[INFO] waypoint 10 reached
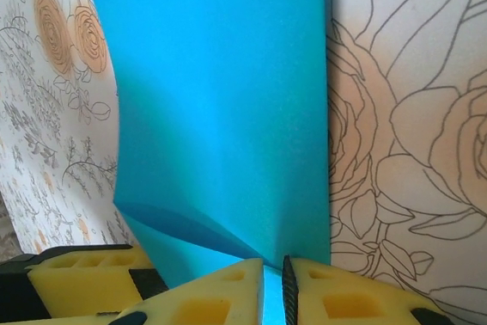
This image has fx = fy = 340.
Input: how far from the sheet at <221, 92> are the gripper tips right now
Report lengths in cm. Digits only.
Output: 5.1
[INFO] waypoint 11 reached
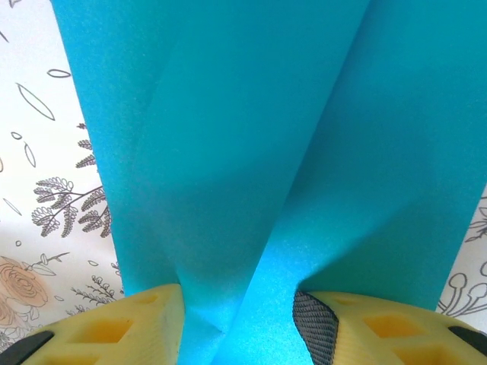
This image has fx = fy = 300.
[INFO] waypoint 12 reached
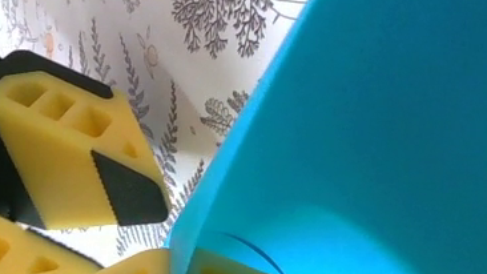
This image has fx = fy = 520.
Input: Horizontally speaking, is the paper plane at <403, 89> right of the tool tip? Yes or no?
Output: yes
